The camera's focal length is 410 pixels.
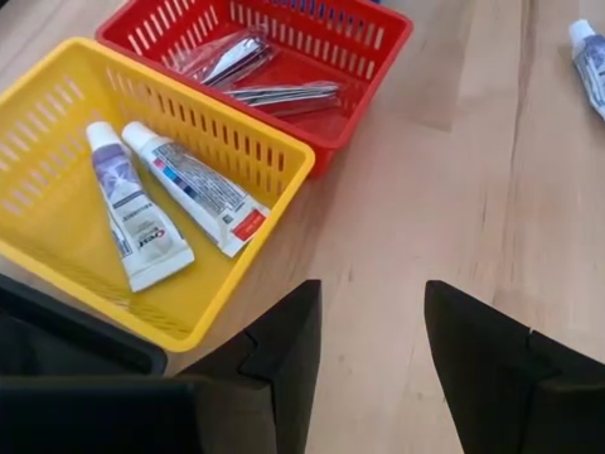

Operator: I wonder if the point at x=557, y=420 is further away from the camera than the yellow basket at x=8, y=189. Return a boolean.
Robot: false
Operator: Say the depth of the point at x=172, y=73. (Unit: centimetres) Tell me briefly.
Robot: About 22 cm from the camera.
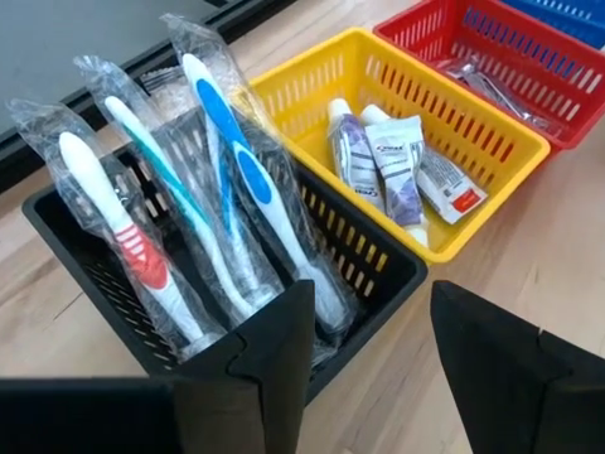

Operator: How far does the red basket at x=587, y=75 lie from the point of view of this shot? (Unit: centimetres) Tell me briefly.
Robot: Roughly 28 cm from the viewpoint.
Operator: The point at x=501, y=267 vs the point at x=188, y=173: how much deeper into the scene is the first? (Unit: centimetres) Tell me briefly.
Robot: About 3 cm further away.
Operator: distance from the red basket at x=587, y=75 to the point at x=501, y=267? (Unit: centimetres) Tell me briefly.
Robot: About 17 cm apart.
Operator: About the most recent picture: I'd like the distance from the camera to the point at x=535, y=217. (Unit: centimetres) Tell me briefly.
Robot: Around 26 cm.
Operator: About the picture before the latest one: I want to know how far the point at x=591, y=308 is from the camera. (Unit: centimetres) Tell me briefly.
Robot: 23 cm.
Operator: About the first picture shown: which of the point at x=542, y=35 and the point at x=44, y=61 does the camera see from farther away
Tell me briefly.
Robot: The point at x=542, y=35 is the farther one.
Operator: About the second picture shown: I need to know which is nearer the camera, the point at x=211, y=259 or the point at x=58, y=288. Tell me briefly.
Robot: Going with the point at x=211, y=259.
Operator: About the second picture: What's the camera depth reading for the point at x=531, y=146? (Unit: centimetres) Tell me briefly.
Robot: Looks like 22 cm.
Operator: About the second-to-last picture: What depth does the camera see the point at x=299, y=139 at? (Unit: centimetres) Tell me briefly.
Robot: I'd estimate 21 cm.
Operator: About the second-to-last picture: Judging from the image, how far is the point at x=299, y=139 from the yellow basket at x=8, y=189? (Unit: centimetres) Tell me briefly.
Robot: Around 16 cm, point to point.
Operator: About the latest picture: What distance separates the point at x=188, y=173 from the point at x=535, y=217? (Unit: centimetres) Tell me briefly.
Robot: They're about 22 cm apart.
